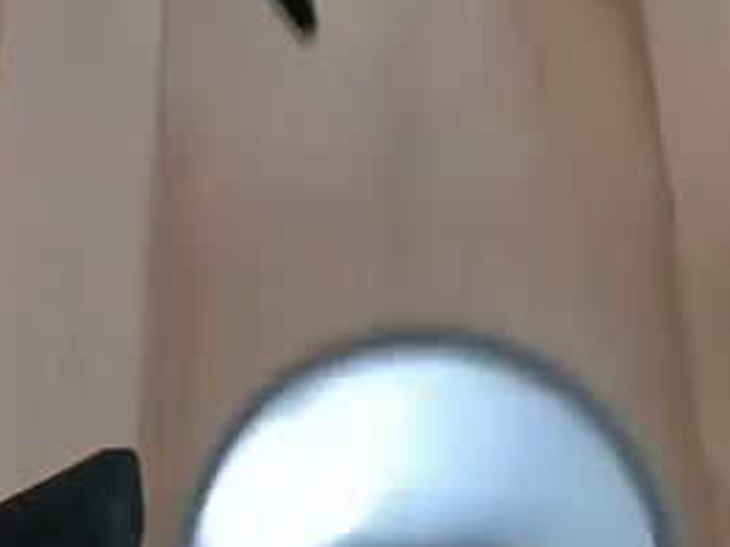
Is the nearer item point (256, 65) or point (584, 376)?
point (584, 376)

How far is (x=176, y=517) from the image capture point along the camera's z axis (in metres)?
0.22

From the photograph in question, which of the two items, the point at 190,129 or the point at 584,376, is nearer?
the point at 584,376

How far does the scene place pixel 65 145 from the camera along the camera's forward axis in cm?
25.3

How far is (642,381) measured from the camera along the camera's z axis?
224 millimetres

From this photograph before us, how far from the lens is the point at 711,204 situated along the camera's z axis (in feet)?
0.79

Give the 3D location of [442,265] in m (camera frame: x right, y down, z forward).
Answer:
(0.021, -0.002, 0.237)

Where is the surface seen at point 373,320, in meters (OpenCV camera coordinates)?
(0.002, 0.012, 0.232)

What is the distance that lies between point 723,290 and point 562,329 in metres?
0.04

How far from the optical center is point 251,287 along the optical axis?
23.6 centimetres

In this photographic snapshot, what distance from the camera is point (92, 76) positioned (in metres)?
0.26

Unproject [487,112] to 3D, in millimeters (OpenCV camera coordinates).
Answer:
(34, -44, 253)

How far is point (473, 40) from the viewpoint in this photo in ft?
0.86

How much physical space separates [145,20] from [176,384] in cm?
11.0

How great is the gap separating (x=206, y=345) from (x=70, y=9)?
112mm

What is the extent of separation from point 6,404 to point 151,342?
38 millimetres

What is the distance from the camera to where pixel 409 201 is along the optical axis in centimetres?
24.4

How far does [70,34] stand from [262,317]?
0.10 metres

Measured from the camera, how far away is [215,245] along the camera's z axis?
0.790 feet

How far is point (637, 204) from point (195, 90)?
126 millimetres
